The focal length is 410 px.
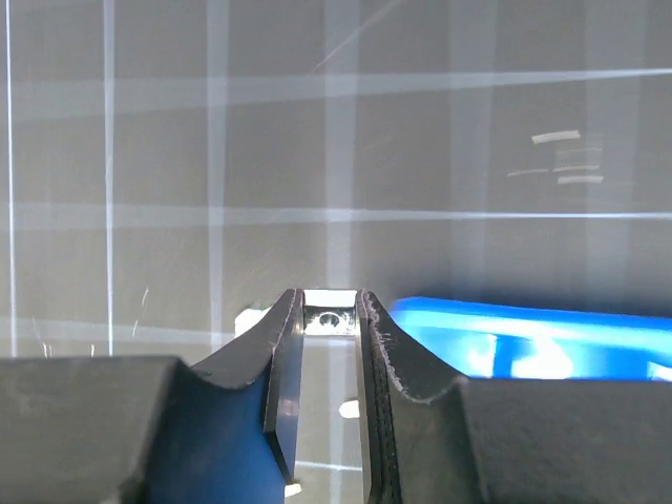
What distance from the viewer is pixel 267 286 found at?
1.165 ft

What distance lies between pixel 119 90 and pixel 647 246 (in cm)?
46.0

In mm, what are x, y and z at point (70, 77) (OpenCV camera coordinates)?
(-246, -161, 375)

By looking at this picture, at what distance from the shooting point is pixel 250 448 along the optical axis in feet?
0.201

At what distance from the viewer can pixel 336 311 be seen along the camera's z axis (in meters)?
0.149

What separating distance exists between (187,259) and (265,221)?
0.080 metres

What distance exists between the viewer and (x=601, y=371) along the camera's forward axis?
12.35 inches

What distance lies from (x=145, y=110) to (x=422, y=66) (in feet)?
0.802

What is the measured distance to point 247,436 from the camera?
0.058 meters

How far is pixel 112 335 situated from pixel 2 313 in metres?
0.119

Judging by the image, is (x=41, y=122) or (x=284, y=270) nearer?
(x=284, y=270)

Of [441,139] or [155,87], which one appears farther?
[155,87]

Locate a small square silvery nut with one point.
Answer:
[332, 318]

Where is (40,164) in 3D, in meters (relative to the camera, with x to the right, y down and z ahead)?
(-0.279, -0.082, 0.382)

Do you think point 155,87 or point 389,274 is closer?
point 389,274

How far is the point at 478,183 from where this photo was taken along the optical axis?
0.327 meters

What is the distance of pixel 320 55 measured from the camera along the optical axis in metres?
0.341

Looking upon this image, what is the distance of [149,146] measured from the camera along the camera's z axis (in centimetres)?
36.6
